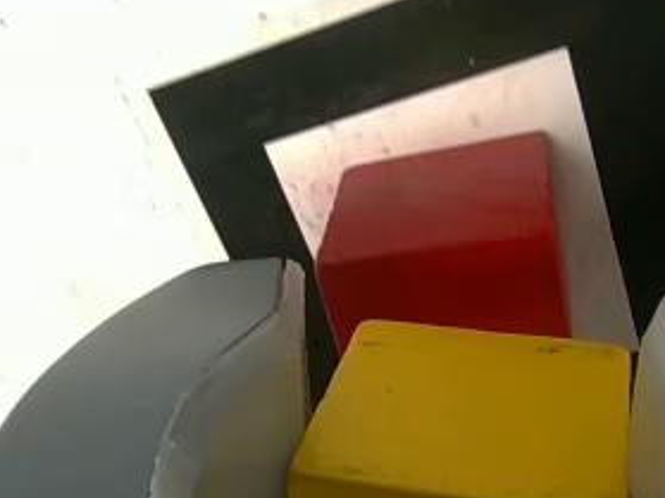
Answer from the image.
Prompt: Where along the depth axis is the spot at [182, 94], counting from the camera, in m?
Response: approx. 0.190 metres

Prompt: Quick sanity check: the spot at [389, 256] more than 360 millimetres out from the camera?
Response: no

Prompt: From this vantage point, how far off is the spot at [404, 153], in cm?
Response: approx. 18.9 centimetres

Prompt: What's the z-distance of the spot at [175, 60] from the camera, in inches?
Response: approx. 7.4 inches

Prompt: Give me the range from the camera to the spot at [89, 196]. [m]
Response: approx. 0.205 metres

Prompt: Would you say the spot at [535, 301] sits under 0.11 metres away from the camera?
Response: no

